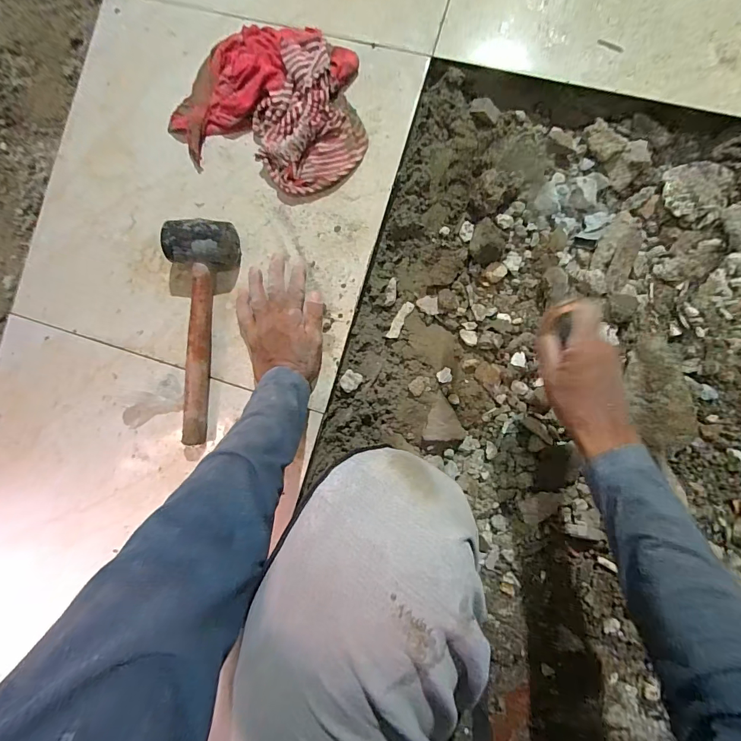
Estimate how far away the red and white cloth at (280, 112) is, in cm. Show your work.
Opposite edges: (167, 130), (366, 130)
True size ≈ 26.2 cm
Apparent size = 366 − 167 = 199 px
Focal length ≈ 400 px
Depth = focal length × true size ÷ apparent size = 400 × 26.2 ÷ 199 = 52.7 cm
